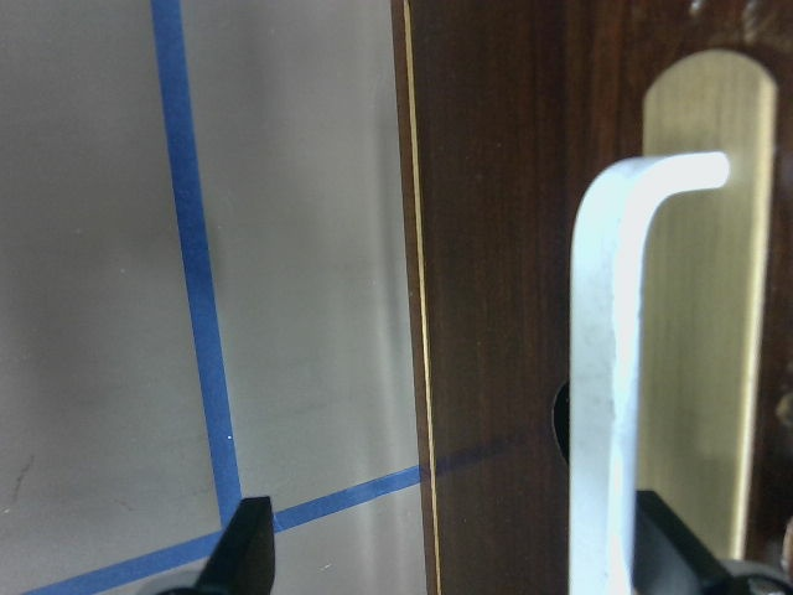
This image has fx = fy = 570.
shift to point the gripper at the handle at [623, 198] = Right: 31mm / up: 82mm.
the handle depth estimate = 110mm.
